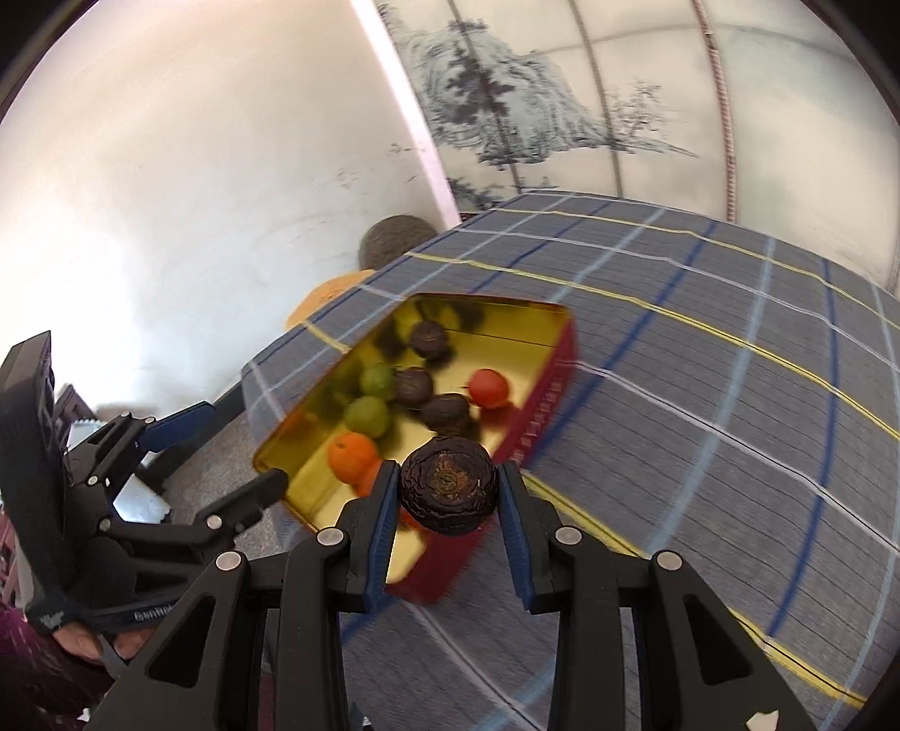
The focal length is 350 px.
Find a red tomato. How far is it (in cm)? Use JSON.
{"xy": [489, 389], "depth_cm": 25.9}
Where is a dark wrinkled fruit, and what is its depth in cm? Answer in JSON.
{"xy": [448, 483], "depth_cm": 11.0}
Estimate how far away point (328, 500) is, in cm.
25.7
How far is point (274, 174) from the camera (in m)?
1.234
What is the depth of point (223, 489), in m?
1.244
